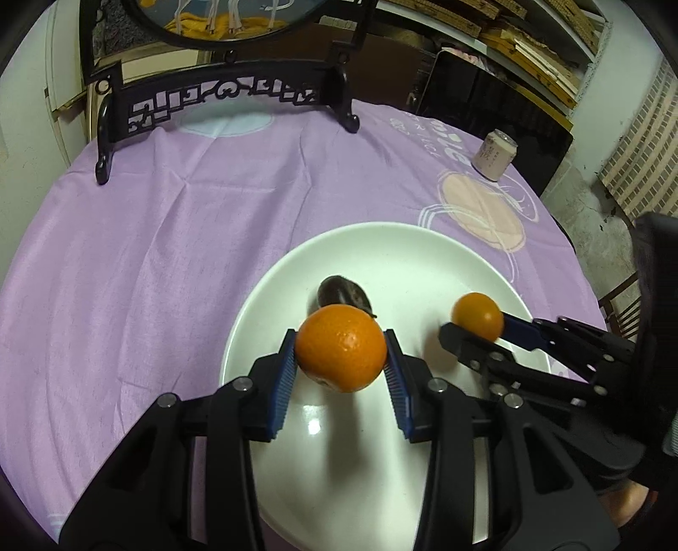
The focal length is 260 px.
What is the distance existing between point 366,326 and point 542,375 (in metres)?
0.084

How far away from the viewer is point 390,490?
11.8 centimetres

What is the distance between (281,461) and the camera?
0.113 m

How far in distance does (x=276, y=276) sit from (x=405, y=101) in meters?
1.092

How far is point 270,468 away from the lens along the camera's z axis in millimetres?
107

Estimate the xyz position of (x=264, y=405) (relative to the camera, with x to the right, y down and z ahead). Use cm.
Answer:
(-2.2, 4.0, 6.7)

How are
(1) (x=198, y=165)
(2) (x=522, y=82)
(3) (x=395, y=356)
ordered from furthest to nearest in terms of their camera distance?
(2) (x=522, y=82), (1) (x=198, y=165), (3) (x=395, y=356)

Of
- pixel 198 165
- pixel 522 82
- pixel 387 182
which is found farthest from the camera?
pixel 522 82

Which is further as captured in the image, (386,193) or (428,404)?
(386,193)

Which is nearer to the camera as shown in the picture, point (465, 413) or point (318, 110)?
point (465, 413)

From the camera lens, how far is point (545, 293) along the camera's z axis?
0.265 metres

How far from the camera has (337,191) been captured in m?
0.265

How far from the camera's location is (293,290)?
6.42 inches

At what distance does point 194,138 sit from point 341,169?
0.677 feet

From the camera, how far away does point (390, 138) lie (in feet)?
1.258

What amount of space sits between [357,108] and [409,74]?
26.12 inches

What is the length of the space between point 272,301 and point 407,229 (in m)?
0.122

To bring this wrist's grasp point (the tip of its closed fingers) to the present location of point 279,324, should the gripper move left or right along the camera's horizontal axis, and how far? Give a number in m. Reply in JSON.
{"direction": "left", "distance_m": 0.036}

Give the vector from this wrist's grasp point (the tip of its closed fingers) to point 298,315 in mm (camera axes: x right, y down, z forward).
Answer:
(-26, -5, 36)

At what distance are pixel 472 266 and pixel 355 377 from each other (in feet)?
0.566

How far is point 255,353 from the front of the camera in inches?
5.32

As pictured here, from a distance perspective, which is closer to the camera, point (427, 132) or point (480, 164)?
point (480, 164)

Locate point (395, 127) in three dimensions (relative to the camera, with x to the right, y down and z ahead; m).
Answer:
(0.103, -0.260, 0.420)

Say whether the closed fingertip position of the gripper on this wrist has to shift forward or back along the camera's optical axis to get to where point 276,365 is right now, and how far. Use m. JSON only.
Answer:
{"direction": "back", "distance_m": 0.045}

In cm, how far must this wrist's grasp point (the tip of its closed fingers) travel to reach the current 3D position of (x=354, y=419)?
6.0

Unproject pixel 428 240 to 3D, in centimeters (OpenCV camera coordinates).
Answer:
(7.6, -2.4, 21.1)

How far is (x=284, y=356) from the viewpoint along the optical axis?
0.091 metres
